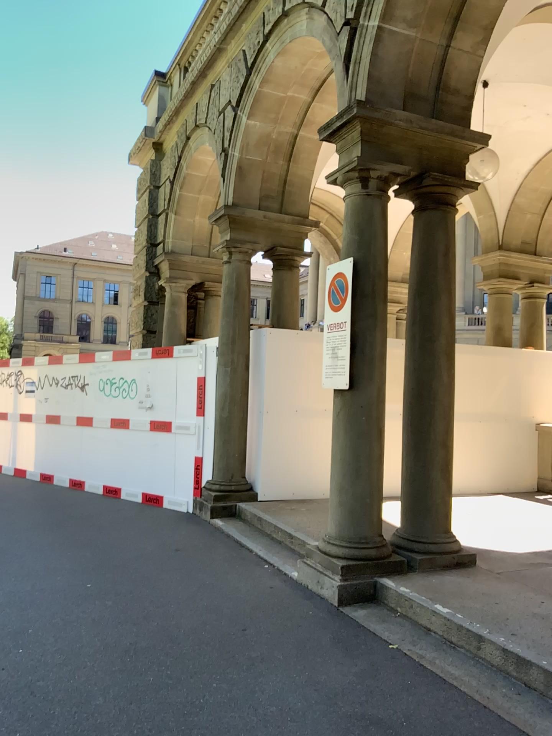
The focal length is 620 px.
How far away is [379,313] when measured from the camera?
4.75 metres

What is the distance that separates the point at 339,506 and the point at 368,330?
4.55 feet

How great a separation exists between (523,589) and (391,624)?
3.33ft

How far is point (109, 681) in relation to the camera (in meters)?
3.22

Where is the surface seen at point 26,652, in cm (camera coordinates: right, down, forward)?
(-145, 165, 355)

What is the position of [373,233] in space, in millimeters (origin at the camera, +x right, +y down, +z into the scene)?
(747, -1029, 4758)

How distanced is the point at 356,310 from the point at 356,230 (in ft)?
2.18

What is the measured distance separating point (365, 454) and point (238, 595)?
141 cm

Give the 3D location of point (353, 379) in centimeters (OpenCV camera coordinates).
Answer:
(59, 11, 475)

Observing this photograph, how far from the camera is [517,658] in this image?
130 inches

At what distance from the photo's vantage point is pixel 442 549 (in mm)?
4906

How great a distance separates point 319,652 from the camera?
11.8 ft

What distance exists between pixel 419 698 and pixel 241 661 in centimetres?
100

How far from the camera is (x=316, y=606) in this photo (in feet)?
14.2

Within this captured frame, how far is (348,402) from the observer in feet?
15.7

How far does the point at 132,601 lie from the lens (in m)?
4.41

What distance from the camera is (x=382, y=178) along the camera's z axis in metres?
4.84
